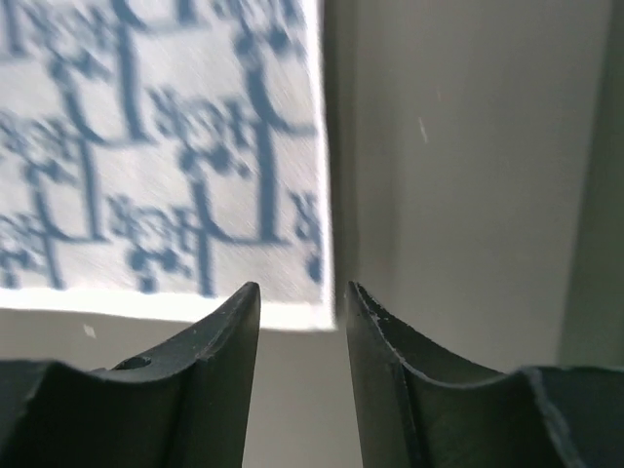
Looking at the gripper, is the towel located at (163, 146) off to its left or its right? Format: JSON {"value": "left"}
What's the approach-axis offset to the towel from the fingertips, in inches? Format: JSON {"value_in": 3.6}
